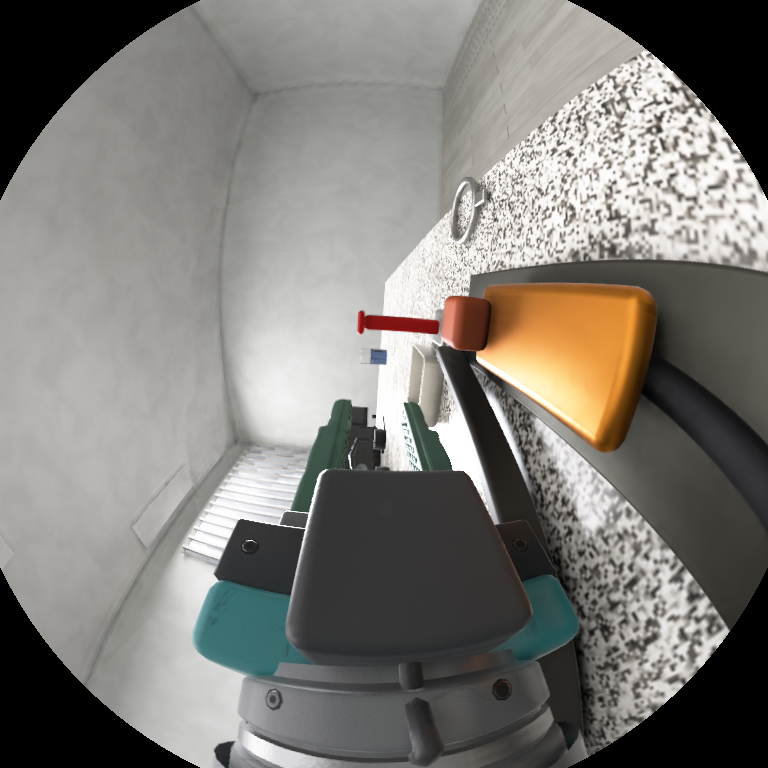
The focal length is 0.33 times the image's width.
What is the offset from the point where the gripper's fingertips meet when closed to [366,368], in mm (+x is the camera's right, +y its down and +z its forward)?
(-243, -238, 3461)

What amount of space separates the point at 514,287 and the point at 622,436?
81mm

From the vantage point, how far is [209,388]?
314.0cm

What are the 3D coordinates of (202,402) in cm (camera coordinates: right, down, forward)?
(-253.8, 25.9, 296.1)

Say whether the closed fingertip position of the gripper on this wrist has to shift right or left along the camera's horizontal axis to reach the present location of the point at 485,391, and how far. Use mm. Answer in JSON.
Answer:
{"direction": "right", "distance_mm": 84}

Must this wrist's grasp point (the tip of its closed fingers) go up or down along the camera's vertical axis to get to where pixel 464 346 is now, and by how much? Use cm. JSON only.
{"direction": "up", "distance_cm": 3.9}

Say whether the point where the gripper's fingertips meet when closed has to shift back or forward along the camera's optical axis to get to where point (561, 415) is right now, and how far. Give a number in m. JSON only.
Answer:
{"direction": "back", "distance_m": 0.096}

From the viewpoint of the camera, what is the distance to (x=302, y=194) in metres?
2.754

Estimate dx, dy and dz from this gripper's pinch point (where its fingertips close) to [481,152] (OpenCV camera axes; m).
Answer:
(0.862, -2.054, 1.317)

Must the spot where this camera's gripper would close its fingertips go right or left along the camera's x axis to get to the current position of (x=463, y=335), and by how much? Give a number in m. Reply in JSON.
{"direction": "right", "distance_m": 0.047}

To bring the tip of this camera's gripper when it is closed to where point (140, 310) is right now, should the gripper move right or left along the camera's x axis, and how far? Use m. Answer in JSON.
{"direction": "left", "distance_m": 2.401}

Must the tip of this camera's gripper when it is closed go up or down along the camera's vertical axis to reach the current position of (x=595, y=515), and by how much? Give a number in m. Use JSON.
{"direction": "down", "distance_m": 0.034}

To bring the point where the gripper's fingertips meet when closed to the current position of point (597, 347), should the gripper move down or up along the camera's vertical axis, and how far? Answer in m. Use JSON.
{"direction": "up", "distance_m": 0.029}

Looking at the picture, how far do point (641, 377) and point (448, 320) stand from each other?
10.6 centimetres

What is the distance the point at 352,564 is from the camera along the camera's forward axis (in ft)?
0.092

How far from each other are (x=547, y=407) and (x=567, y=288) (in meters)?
0.043

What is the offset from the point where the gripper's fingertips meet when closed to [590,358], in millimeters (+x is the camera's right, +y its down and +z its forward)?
(66, -26, -109)

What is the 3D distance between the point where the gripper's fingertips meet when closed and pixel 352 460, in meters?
0.847

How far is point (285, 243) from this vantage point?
2984mm

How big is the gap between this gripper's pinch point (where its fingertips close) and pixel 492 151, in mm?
2345
